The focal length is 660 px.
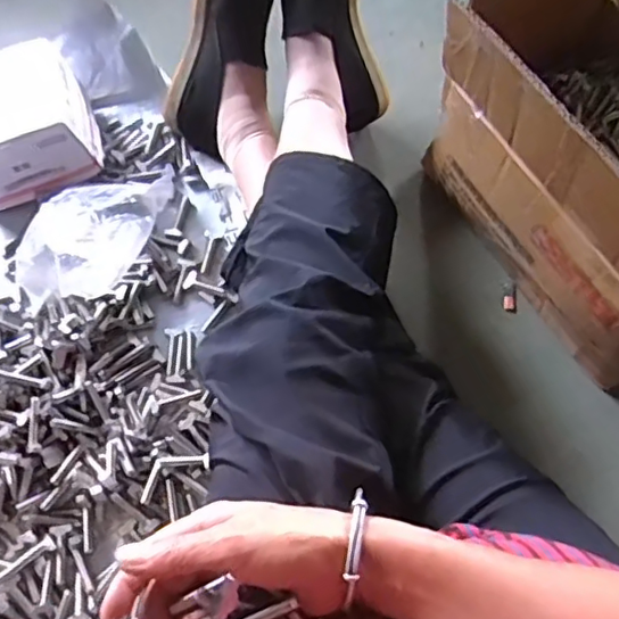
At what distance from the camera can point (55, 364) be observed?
0.712 metres

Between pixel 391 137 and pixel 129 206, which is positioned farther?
pixel 391 137

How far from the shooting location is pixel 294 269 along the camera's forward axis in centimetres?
52.5

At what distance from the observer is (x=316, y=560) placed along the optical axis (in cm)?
33.2

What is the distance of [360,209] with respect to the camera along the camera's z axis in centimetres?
60.4

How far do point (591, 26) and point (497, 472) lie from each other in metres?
0.539

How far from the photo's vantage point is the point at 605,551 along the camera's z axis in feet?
1.392

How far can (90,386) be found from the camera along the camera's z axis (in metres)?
0.707

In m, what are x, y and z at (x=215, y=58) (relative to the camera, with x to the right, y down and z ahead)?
(-0.098, -0.274, 0.757)

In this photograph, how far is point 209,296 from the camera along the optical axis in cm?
76.0

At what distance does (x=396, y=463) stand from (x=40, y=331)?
440mm

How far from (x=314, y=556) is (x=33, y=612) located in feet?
1.414

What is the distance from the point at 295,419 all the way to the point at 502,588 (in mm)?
171

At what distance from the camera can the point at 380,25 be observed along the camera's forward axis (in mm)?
923

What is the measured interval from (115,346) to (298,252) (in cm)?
28.0

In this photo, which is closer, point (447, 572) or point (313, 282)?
point (447, 572)

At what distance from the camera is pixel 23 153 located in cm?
77.3

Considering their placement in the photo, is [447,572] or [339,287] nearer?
[447,572]

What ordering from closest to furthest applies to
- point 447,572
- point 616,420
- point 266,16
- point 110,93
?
1. point 447,572
2. point 616,420
3. point 266,16
4. point 110,93

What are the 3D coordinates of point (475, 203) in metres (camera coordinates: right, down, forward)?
(0.183, -0.115, 0.707)

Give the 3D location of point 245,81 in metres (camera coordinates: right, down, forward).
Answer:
(-0.066, -0.250, 0.756)

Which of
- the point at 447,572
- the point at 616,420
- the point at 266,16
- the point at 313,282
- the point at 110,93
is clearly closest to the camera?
the point at 447,572

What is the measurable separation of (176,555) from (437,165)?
1.788 ft
